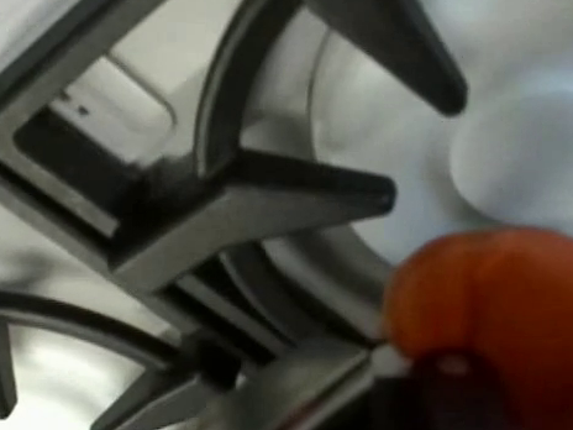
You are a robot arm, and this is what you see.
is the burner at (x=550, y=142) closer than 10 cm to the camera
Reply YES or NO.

NO.

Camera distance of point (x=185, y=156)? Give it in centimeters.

Roughly 18.2 cm.

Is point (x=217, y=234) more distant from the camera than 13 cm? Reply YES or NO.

YES.

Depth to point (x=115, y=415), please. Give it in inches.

Roughly 8.8 in.

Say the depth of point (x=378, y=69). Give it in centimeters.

Roughly 16.2 cm.

